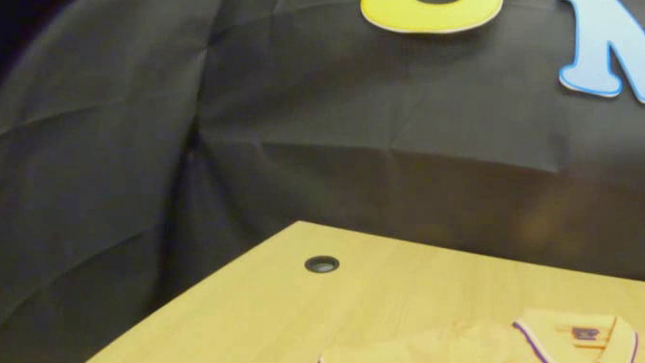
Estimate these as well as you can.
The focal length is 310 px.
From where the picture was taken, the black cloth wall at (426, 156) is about 54.7cm away.
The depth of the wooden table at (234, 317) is 35.8cm.
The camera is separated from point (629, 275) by 34.7cm.
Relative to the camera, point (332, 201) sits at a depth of 66.9cm.
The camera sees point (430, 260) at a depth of 47.4cm.
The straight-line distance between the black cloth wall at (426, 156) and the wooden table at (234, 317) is 44.4cm.
